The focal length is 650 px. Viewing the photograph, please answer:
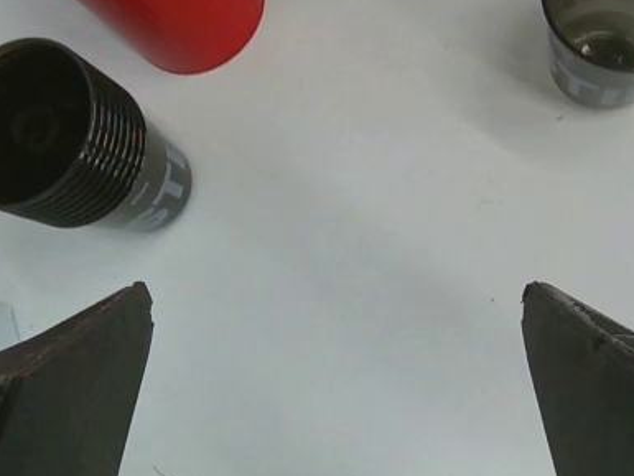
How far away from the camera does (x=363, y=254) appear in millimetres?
409

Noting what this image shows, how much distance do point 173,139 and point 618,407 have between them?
0.399 m

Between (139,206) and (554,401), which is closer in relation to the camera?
(554,401)

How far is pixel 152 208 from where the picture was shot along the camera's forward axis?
1.304 feet

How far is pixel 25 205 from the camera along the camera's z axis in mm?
315

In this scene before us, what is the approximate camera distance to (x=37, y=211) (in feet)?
1.063

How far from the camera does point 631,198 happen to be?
37.5 cm

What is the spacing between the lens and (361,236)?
16.17 inches

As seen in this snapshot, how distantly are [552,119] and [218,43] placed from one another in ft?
0.736

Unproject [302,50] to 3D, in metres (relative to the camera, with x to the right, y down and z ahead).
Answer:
(-0.010, -0.130, 0.443)

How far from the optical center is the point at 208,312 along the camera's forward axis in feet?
1.402

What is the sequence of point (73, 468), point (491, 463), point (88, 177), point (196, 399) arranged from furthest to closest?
point (196, 399) → point (491, 463) → point (88, 177) → point (73, 468)

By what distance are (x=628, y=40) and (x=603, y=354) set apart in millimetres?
346

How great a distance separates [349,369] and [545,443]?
12.2 cm

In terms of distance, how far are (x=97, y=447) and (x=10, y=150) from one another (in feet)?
0.964

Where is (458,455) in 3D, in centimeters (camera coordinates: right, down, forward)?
(8.3, 12.7, 37.5)

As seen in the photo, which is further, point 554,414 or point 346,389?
point 346,389

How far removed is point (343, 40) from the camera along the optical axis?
0.437 meters

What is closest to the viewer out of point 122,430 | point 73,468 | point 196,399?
point 73,468

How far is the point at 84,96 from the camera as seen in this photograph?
0.366m

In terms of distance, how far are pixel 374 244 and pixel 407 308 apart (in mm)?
45

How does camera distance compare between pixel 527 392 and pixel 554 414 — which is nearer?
pixel 554 414

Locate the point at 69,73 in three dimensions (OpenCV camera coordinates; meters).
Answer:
(-0.132, -0.088, 0.346)
